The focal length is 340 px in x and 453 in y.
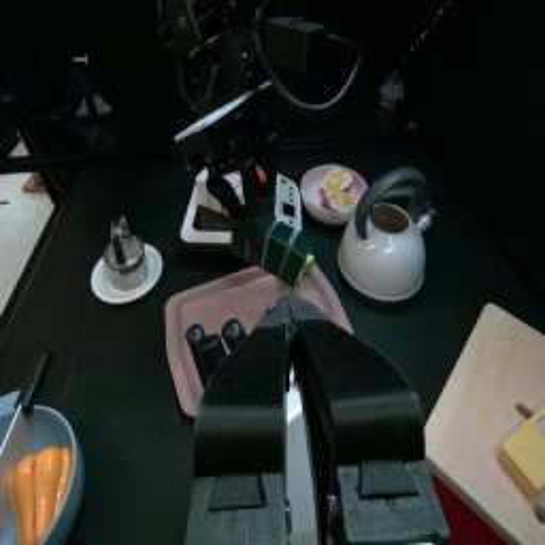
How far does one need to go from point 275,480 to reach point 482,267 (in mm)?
522

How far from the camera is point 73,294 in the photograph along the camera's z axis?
0.452 m

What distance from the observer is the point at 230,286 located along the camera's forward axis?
1.483 ft

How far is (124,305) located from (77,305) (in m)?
0.062

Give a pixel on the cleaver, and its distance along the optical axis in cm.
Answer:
[11, 437], 27.3 cm

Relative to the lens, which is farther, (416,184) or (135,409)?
(416,184)

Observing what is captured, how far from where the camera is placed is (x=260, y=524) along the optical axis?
66mm

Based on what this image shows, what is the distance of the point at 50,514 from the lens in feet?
0.857

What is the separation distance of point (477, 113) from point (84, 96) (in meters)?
0.749

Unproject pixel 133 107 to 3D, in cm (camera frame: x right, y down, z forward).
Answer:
(-30.1, -26.2, 70.8)

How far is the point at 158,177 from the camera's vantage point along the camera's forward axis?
2.112 feet

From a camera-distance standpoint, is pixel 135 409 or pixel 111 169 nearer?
pixel 135 409

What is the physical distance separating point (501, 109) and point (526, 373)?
1.346 ft

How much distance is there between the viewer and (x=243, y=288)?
45.3 cm

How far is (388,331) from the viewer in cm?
41.4

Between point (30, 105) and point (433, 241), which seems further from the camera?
point (30, 105)

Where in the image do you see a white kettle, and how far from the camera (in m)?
[390,245], 0.424 m

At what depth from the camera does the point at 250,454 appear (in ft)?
0.233

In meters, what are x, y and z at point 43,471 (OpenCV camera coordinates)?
(-0.190, 0.123, 0.272)
